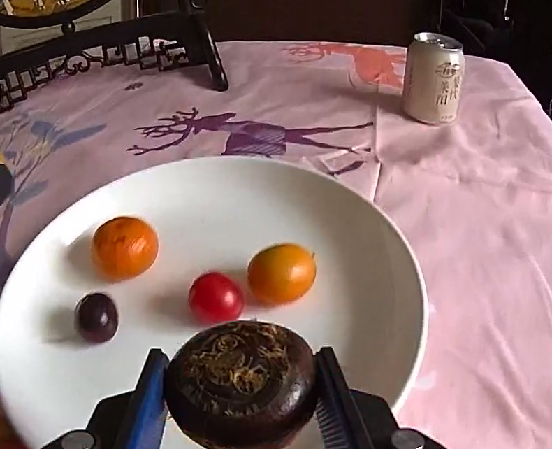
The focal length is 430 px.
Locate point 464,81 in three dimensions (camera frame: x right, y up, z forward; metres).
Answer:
(0.258, 0.197, 0.526)

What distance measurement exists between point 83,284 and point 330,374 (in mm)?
221

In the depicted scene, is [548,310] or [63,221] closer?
[548,310]

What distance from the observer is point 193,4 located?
505mm

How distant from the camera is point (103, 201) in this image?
303 millimetres

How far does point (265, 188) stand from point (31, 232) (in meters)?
0.200

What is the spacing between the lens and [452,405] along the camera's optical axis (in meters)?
0.206

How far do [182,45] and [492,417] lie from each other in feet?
1.802

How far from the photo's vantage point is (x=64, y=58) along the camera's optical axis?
50.5 centimetres

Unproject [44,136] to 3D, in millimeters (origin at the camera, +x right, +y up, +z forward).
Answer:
(-267, 107, 443)

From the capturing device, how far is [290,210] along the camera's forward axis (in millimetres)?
309

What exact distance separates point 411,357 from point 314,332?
2.51 inches

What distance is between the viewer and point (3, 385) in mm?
181

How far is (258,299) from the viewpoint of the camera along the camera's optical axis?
250 mm

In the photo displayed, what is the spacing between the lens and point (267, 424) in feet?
0.315

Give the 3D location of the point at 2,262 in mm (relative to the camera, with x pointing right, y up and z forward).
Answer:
(-221, -28, 297)

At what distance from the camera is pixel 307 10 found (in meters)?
1.063

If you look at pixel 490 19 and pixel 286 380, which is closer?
pixel 286 380

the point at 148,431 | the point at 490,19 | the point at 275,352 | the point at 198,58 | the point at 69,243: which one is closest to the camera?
the point at 148,431

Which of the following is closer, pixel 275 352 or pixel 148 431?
pixel 148 431

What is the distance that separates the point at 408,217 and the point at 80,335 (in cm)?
24.6

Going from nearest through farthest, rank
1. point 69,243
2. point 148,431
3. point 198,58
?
point 148,431 < point 69,243 < point 198,58

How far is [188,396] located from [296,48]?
1.991 feet
